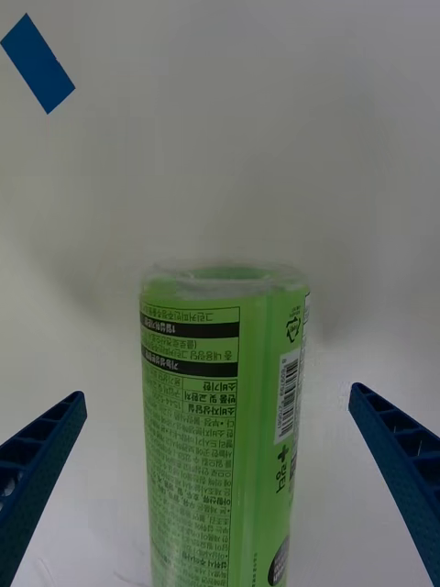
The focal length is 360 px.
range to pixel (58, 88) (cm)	16.4
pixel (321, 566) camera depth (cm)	19.6
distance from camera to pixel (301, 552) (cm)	19.6
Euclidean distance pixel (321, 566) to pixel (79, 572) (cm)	15.4
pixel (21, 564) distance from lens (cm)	24.0
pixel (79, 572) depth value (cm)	23.1
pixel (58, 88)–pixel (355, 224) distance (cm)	14.7
